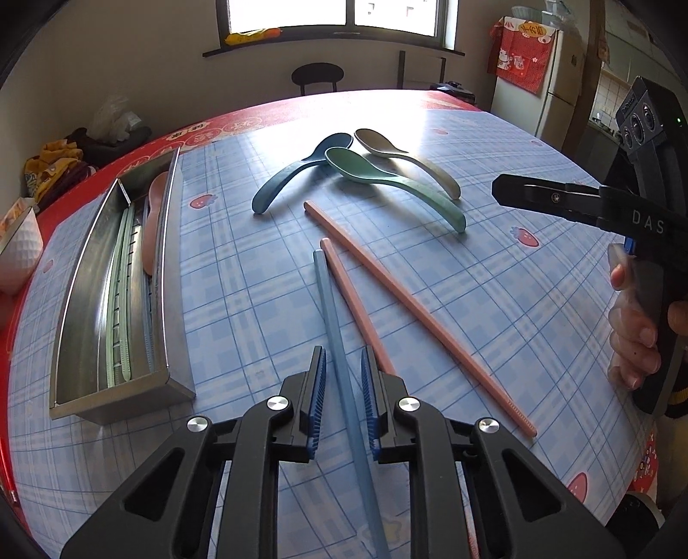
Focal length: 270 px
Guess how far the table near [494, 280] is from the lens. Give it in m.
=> 0.162 m
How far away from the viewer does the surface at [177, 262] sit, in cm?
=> 16.5 cm
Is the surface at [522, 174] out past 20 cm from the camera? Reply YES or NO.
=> YES
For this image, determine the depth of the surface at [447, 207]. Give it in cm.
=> 18.6 cm
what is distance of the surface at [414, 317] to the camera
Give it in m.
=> 0.146 m
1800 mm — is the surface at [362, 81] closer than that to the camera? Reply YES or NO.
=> YES
